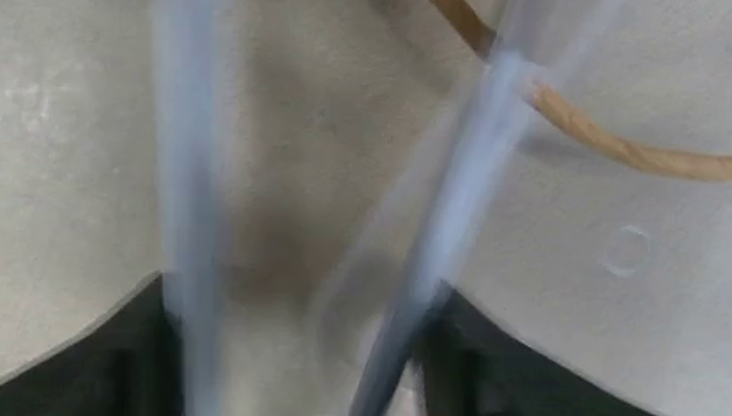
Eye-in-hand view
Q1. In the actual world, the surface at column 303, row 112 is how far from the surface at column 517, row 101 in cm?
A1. 4.1 cm.

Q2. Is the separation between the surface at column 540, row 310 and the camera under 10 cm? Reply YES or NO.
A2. NO.

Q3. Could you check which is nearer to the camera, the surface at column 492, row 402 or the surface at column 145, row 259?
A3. The surface at column 492, row 402.

